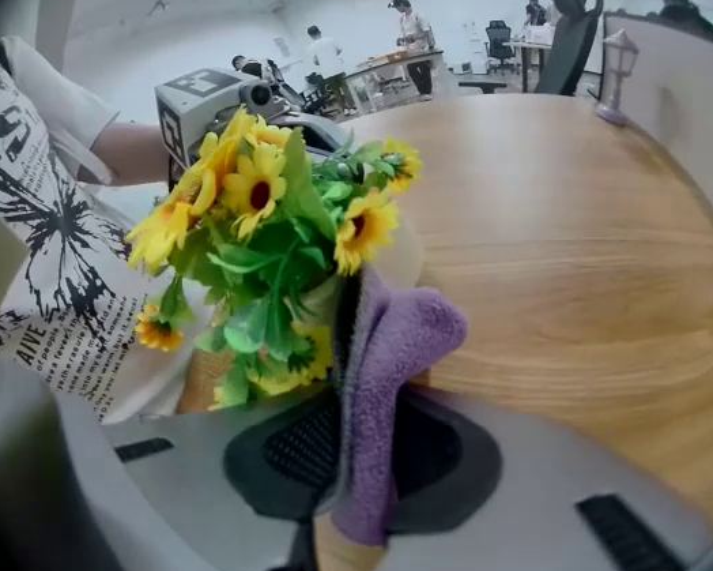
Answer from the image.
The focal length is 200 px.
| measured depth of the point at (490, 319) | 0.132 metres |
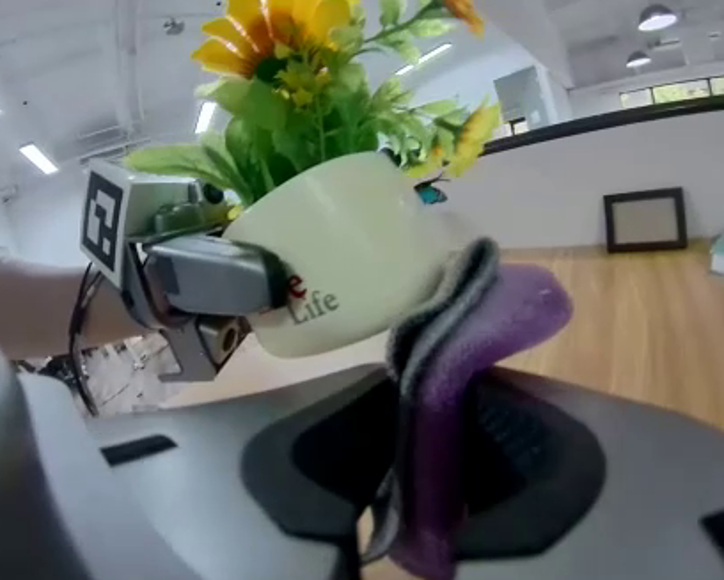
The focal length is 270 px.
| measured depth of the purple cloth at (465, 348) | 0.081 metres |
